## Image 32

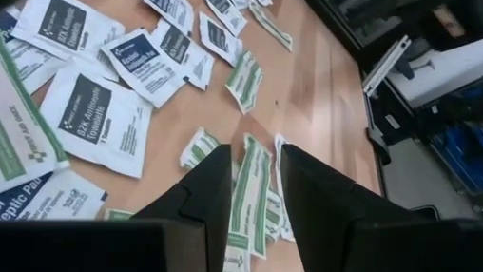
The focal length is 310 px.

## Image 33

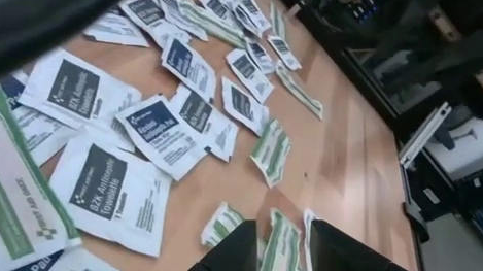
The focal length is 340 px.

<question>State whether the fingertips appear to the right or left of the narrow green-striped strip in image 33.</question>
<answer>right</answer>
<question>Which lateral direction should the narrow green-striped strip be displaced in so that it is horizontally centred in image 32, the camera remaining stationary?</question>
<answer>right</answer>
